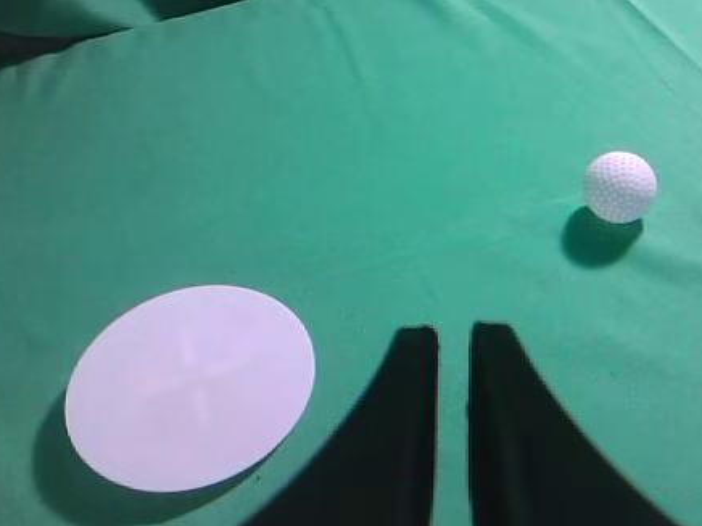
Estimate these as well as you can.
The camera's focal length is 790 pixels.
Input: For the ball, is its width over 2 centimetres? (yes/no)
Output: Yes.
